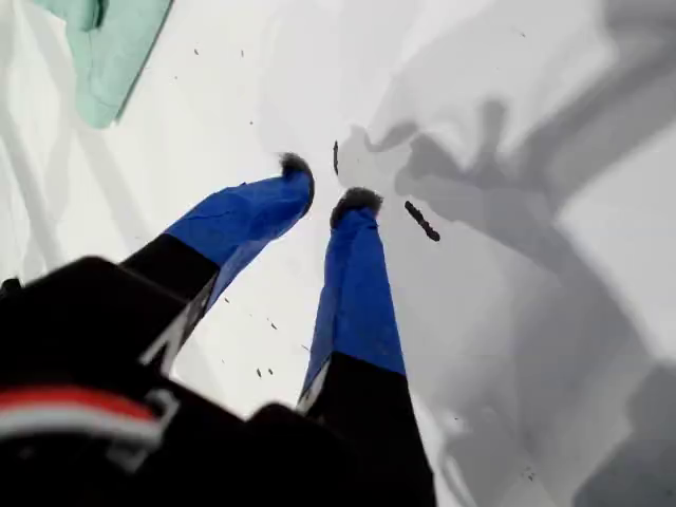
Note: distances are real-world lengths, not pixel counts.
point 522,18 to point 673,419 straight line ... 10.2cm
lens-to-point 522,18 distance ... 12.1cm
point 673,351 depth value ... 12.1cm
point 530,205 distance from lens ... 13.4cm
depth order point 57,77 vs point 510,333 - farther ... point 57,77
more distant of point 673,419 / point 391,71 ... point 391,71
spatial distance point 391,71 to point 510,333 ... 8.4cm
